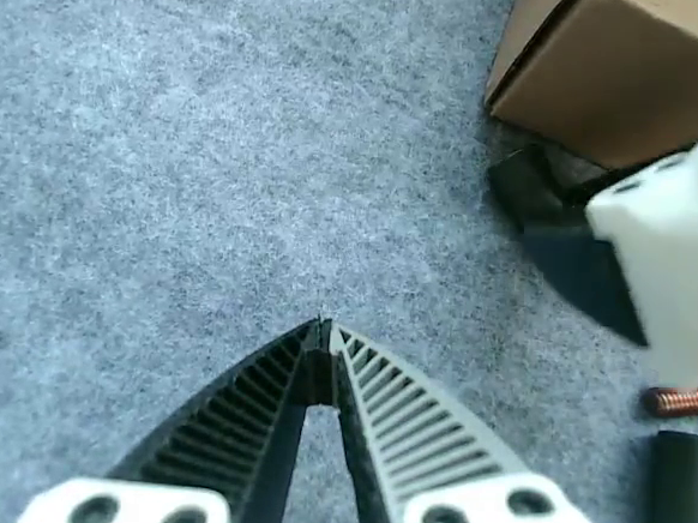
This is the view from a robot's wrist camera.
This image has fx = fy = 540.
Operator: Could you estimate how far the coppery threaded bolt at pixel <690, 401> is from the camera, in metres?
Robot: Estimated at 0.161 m.
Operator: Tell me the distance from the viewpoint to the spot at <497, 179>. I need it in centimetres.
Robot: The depth is 17.1 cm.
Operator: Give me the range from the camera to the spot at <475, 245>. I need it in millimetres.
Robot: About 170 mm from the camera.
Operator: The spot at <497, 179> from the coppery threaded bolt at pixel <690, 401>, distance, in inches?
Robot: Roughly 3.4 in.
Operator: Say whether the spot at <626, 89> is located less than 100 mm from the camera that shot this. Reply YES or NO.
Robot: NO
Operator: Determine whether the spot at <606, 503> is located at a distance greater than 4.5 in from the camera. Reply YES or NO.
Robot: YES
